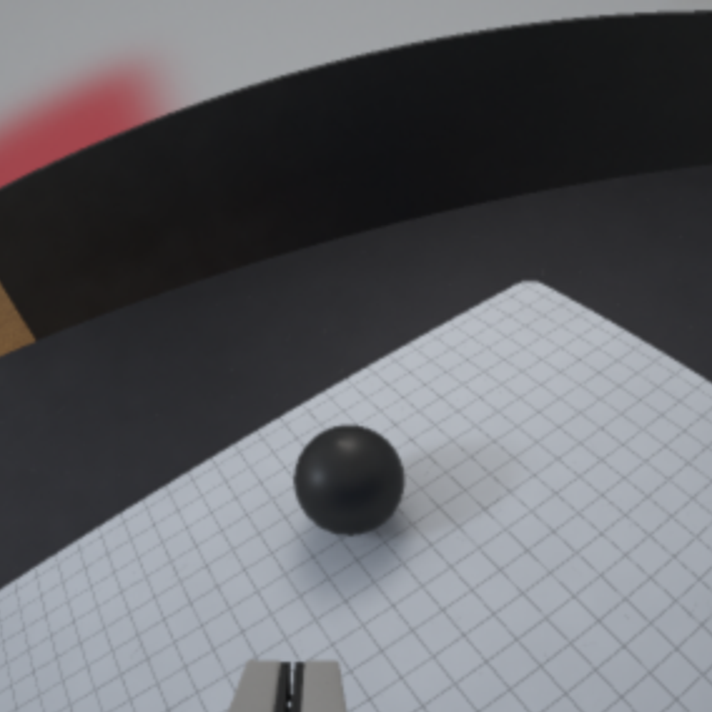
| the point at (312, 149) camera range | 730 mm. |
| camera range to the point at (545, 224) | 547 mm. |
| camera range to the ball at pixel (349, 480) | 296 mm. |
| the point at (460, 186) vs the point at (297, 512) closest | The point at (297, 512). |
